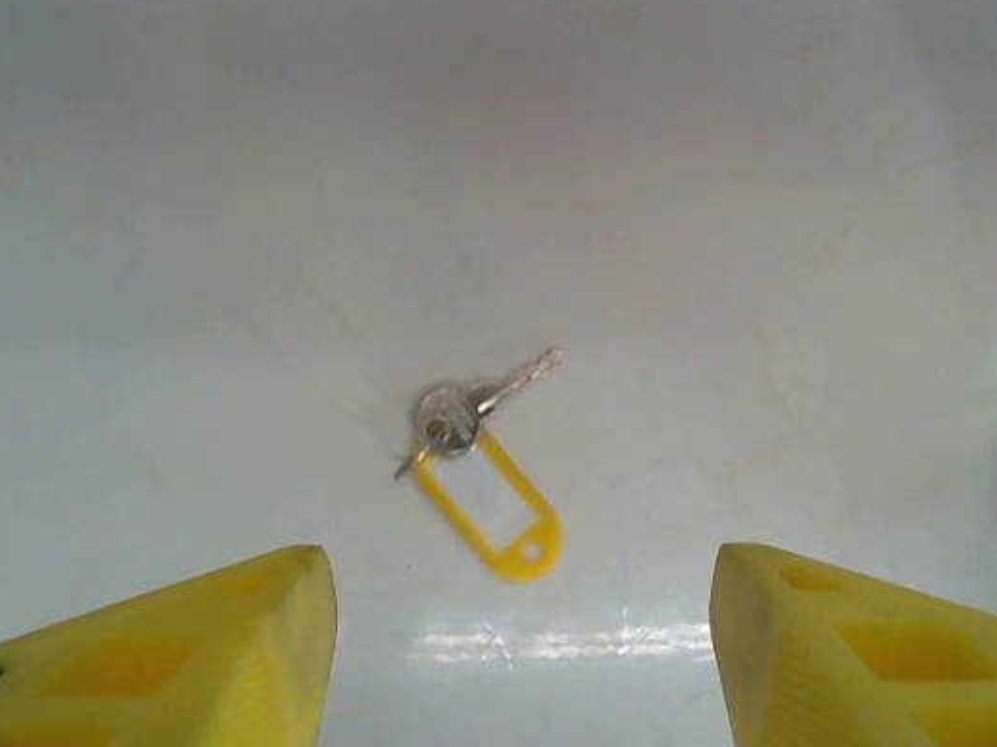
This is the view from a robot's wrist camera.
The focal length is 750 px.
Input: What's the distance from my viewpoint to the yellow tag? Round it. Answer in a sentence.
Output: From where the picture was taken, the yellow tag is about 19 centimeters away.
